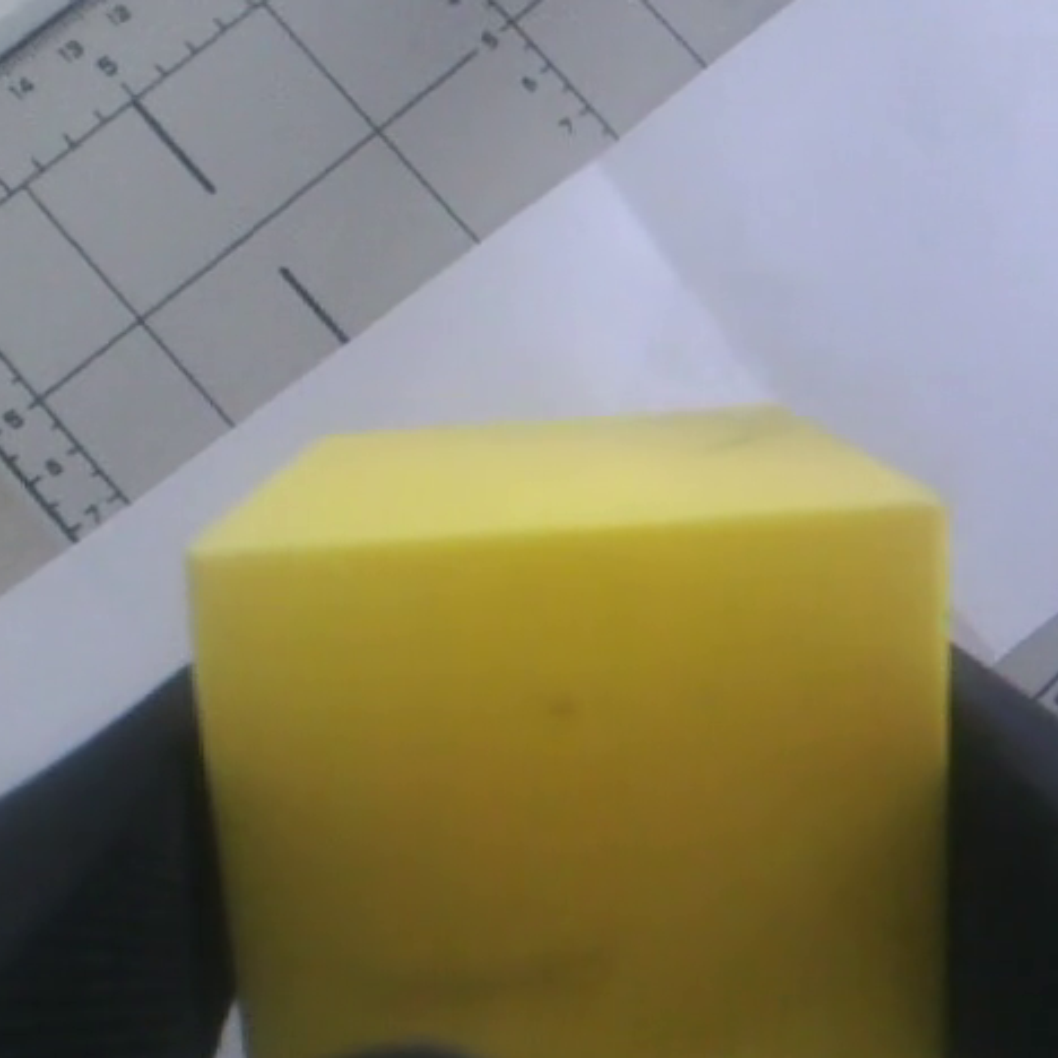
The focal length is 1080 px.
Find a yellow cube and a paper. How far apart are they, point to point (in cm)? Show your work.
Yellow cube: pixel (575, 699), depth ≈ 9.3 cm
Paper: pixel (903, 215), depth ≈ 19.1 cm
Gap in the image plane ≈ 8.8 cm
Depth gap = 19.1 − 9.3 = 9.8 cm
Straight-line distance = √(gap in the image plane² + depth gap²) = √(8.8² + 9.8²) = 13.2 cm
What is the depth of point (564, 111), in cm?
19.2
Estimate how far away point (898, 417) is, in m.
0.185
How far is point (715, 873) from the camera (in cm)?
7.6
